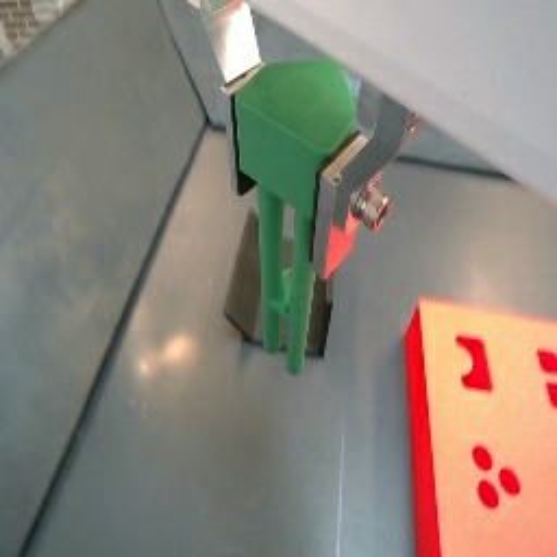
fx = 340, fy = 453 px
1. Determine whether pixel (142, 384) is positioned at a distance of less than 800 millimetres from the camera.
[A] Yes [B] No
A
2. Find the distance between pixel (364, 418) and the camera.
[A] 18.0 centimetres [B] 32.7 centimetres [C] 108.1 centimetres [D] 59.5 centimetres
B
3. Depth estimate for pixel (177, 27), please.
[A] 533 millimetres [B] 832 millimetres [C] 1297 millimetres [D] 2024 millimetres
A
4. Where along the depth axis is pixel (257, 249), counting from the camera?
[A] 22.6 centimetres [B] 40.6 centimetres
B
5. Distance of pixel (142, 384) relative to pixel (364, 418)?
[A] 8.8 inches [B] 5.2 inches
A
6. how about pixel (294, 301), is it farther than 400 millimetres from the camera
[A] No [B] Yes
A
